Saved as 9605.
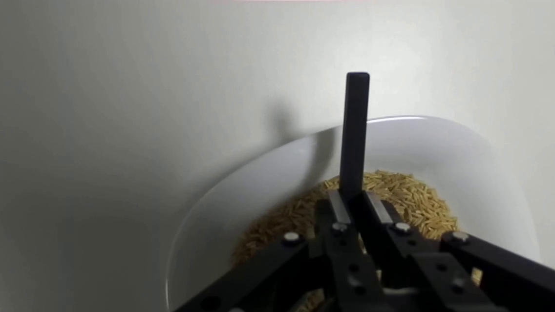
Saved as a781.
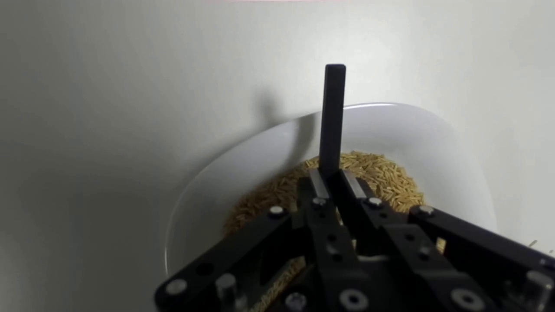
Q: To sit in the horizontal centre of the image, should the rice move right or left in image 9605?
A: left
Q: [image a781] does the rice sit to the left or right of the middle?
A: right
